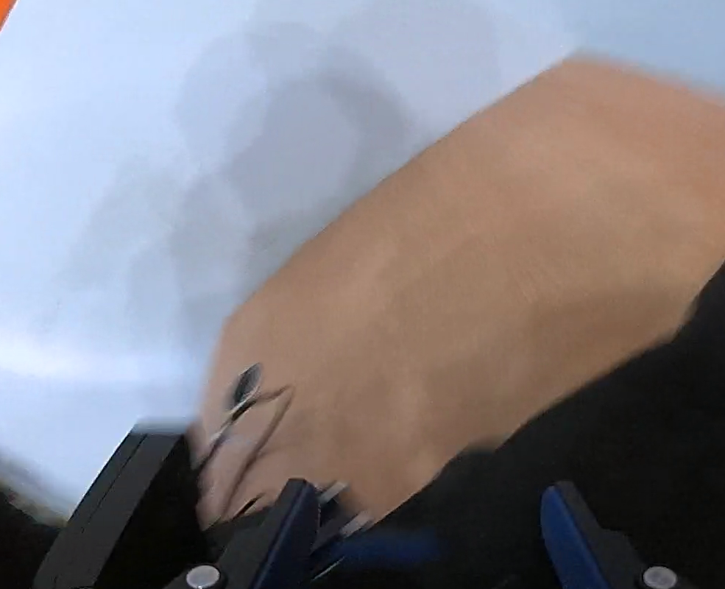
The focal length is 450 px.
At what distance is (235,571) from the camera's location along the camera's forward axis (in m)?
0.070

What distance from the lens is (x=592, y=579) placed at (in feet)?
0.221

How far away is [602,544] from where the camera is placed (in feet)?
0.243

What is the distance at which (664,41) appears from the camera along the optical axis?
53.0cm

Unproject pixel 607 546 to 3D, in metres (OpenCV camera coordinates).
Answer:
(0.050, 0.051, 0.073)

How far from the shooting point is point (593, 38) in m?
0.542

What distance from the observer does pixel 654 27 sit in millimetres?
519

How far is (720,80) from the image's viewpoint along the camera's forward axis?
550mm

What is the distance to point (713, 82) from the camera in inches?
21.92

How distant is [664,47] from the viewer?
0.536 m
